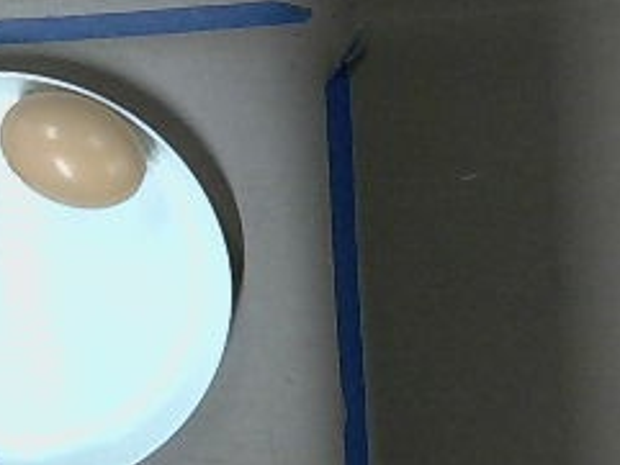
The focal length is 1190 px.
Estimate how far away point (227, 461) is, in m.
0.516
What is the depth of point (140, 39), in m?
0.474
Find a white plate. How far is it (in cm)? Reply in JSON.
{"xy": [70, 350], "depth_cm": 50.1}
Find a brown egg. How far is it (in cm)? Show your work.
Pixel: (65, 140)
Edge pixels: (5, 115), (141, 183)
Apparent size = sqrt((141 - 5)^2 + (183 - 115)^2) = 152 px
Real size: about 5.8 cm
Depth = focal length * real size / apparent size = 1190 * 5.8 / 152 = 45.4 cm
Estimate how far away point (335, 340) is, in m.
0.502
